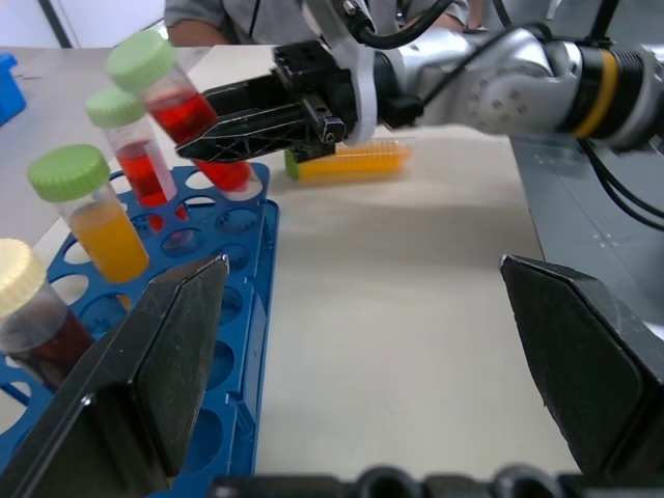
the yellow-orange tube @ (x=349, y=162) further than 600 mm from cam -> no
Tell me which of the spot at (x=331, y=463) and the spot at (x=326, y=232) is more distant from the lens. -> the spot at (x=326, y=232)
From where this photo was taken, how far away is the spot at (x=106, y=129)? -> 239 mm
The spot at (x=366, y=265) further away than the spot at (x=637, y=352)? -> yes
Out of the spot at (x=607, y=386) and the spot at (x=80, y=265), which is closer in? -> the spot at (x=607, y=386)
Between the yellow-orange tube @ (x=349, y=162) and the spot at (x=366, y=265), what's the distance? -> 115 mm
